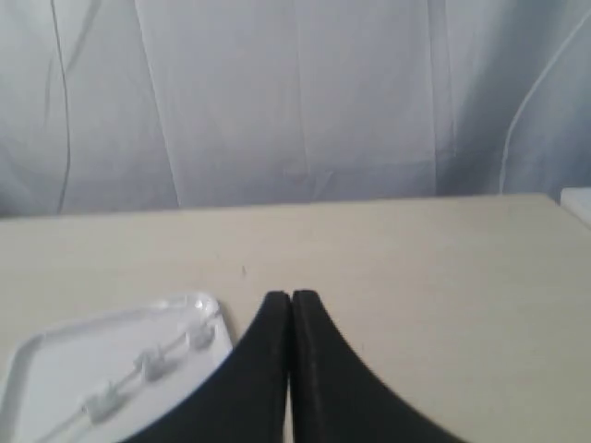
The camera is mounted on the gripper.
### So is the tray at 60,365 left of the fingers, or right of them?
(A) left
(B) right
A

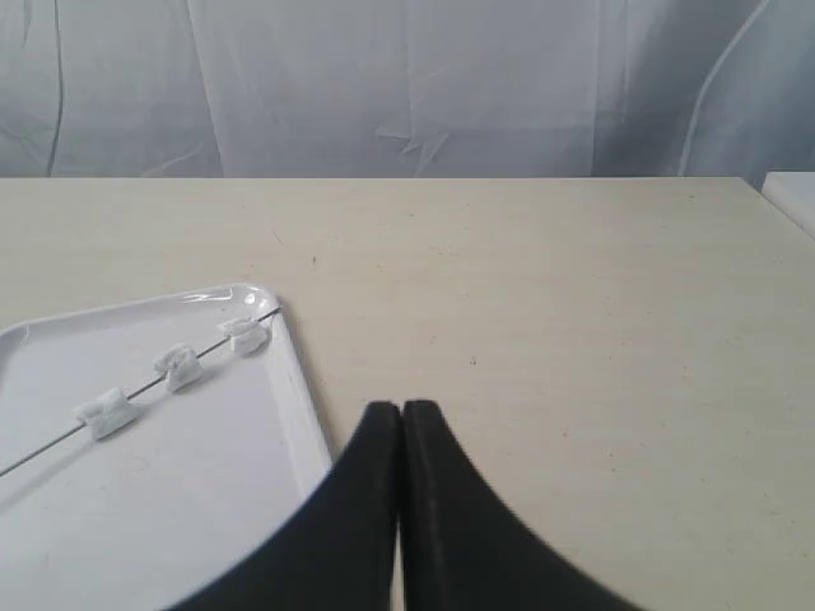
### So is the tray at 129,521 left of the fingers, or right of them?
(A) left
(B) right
A

